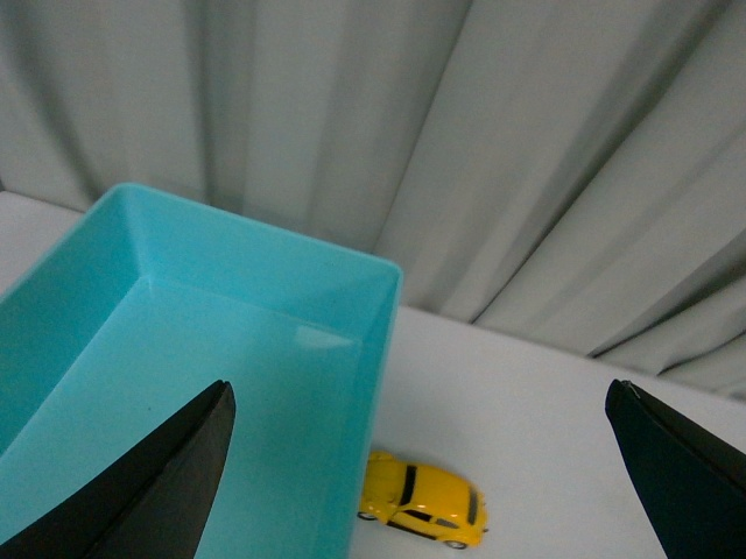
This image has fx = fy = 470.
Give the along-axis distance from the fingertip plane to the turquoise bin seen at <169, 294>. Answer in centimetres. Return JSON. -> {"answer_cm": 30}
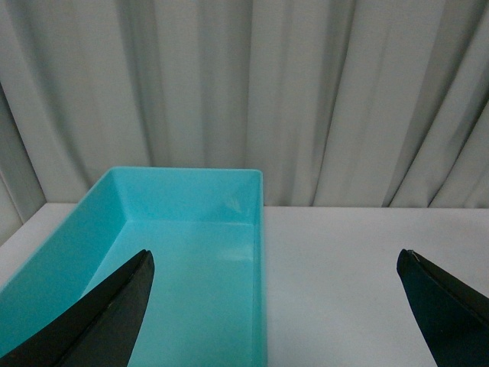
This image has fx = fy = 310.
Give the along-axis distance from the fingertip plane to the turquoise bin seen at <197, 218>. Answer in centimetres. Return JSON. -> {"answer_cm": 36}
